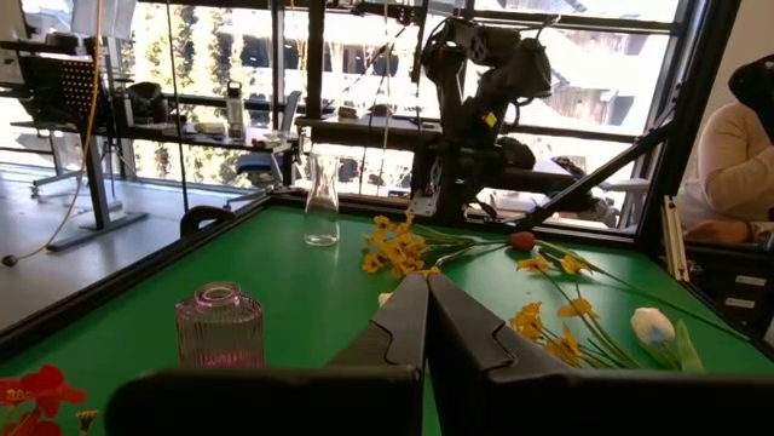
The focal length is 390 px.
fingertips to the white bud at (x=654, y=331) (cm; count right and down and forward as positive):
(27.5, 19.9, 26.0)
